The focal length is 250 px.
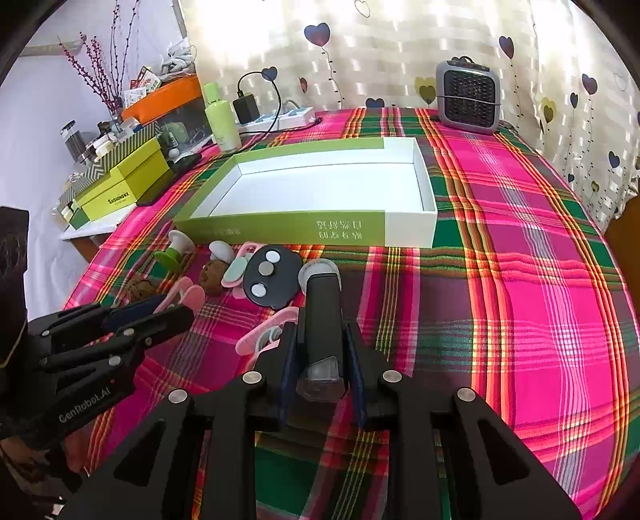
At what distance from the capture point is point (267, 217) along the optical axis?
0.19 meters

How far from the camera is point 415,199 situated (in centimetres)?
21.8

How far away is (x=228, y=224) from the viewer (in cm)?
20.6

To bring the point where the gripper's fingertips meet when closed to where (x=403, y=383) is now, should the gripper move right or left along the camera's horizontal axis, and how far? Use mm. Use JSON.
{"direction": "right", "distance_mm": 27}

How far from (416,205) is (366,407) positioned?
19.2 cm

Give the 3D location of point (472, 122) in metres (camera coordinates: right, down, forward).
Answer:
(0.267, -0.253, 0.308)

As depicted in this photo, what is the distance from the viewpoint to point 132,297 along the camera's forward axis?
0.575 ft

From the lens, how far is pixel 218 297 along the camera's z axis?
0.614 feet

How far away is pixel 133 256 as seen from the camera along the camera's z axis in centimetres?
26.4

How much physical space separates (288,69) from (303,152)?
41.8 centimetres

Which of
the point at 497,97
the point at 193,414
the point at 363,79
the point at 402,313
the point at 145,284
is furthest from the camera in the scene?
the point at 363,79

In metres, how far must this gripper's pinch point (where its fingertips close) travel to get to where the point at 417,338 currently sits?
0.06

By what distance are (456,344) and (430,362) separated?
0.068 feet

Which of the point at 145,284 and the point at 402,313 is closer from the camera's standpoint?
the point at 402,313

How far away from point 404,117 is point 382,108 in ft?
0.31

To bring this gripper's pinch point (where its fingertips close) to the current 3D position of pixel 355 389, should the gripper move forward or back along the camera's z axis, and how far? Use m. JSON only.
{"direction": "back", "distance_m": 0.049}

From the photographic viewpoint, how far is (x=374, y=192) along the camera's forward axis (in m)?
0.24

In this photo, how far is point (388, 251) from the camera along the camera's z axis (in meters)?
0.18

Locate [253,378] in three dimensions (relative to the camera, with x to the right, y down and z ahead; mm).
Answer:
(-23, 38, 77)

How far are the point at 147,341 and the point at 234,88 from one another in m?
0.71

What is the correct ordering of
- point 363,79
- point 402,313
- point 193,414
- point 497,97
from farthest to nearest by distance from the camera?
1. point 363,79
2. point 497,97
3. point 402,313
4. point 193,414

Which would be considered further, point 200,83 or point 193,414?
point 200,83

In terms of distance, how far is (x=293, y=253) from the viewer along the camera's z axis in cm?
17.7

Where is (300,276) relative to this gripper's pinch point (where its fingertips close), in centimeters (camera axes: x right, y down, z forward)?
(-1.3, -3.1, 3.6)

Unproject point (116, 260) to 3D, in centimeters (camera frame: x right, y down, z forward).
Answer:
(-30.0, -1.2, 27.4)

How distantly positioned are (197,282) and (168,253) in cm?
4.3
